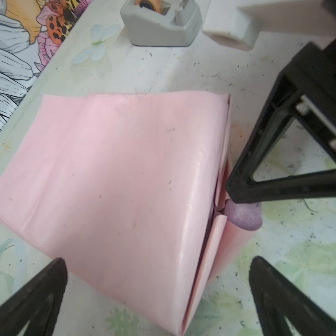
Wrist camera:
finger alignment to the paper at 115,180:
3.1 cm left / 1.4 cm up
Wrist image vertical direction from the tool axis for the grey tape dispenser at 159,23:
up
jaw tips to the grey tape dispenser at 159,23 forward along the approach axis:
26.3 cm
